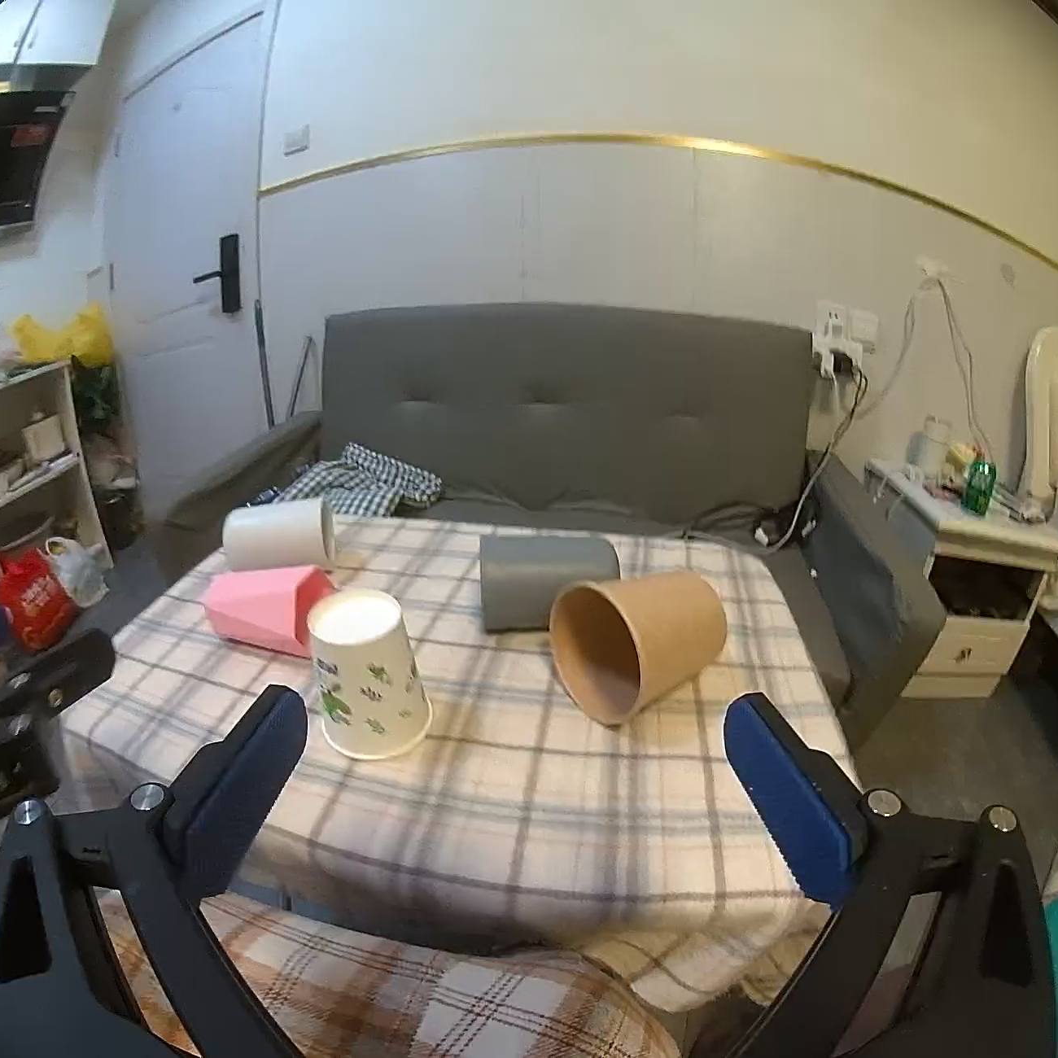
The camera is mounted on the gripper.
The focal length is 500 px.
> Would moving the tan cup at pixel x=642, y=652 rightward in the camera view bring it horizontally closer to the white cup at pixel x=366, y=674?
no
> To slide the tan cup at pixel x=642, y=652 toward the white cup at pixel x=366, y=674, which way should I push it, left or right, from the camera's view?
left
